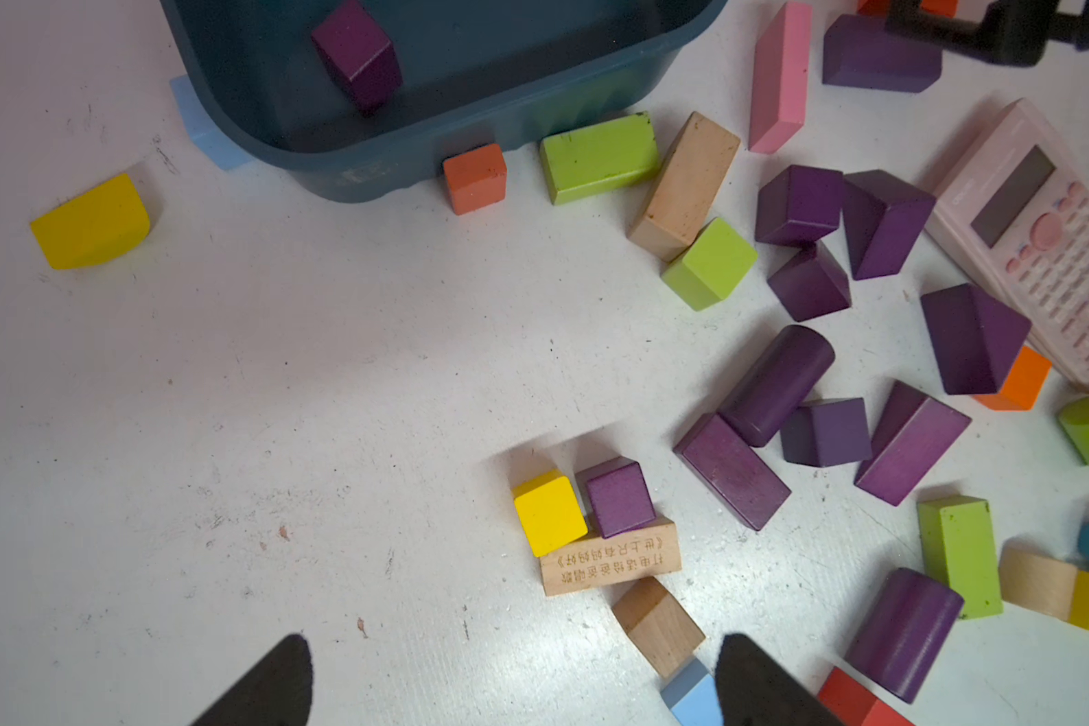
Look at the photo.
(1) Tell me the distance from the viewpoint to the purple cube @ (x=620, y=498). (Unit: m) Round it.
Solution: 0.23m
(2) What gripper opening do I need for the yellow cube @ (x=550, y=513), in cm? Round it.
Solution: 3cm
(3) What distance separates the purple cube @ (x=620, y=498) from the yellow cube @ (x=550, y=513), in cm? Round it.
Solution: 4cm
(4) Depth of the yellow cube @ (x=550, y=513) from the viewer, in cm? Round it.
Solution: 22cm
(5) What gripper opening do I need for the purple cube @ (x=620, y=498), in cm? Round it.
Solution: 3cm
